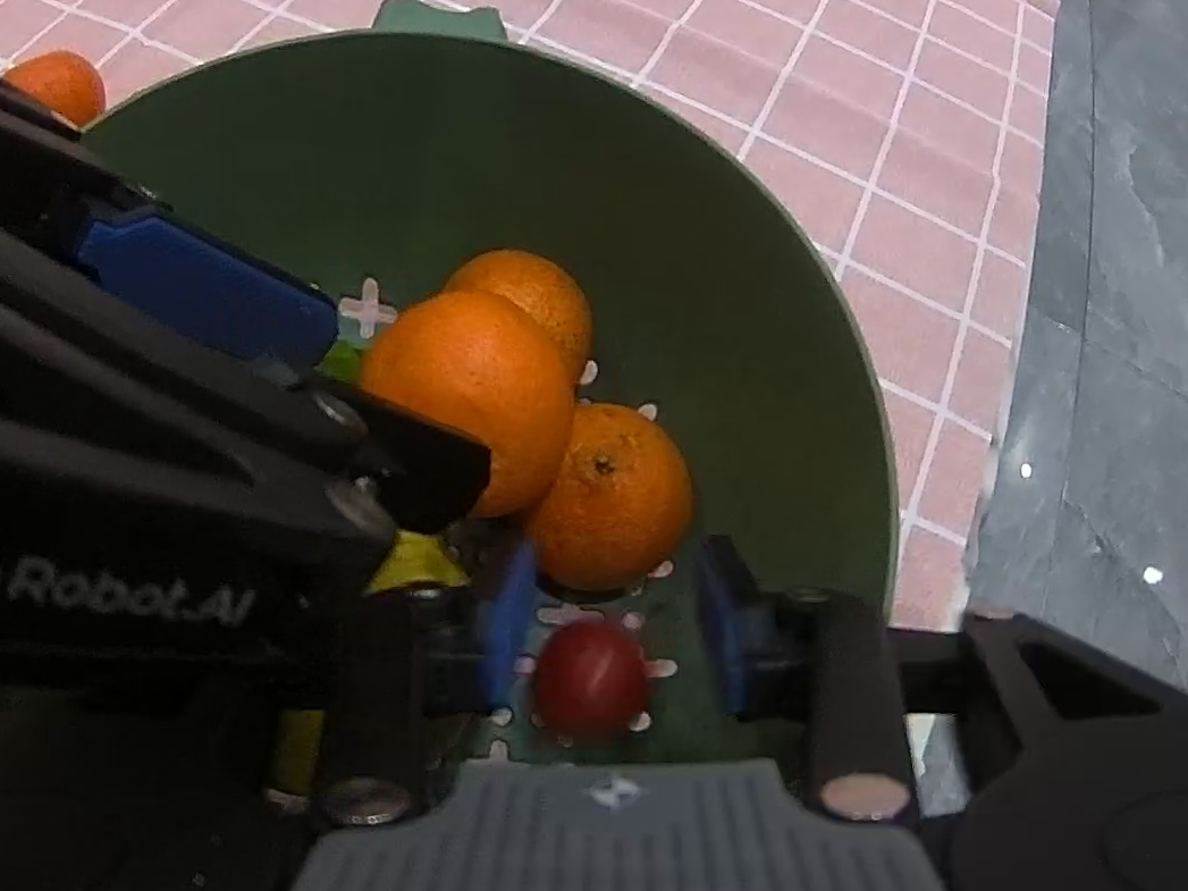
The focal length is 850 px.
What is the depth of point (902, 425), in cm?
24.7
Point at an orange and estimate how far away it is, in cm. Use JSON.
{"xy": [462, 359], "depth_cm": 16.0}
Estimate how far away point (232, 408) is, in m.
0.073
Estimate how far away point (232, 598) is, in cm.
6.3
